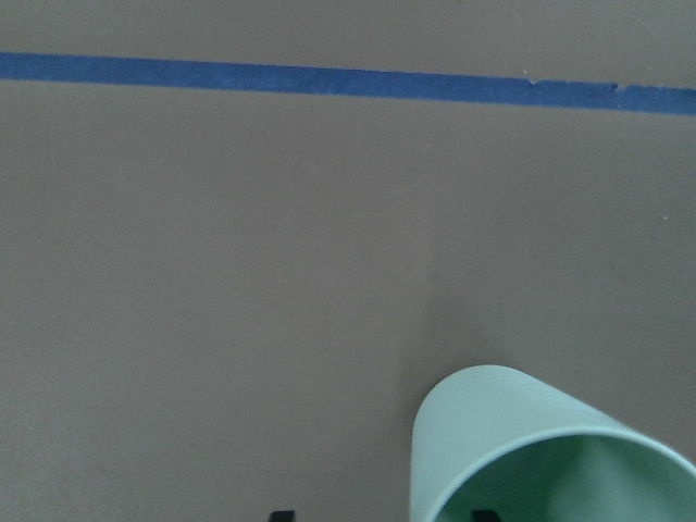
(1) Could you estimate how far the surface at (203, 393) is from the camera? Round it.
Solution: 20 cm
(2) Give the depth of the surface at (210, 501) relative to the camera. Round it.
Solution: 20 cm
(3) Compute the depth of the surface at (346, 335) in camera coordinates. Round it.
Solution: 20 cm
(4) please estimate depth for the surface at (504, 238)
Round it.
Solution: 19 cm
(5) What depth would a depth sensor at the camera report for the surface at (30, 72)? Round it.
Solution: 19 cm
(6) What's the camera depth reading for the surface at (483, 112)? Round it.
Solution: 19 cm
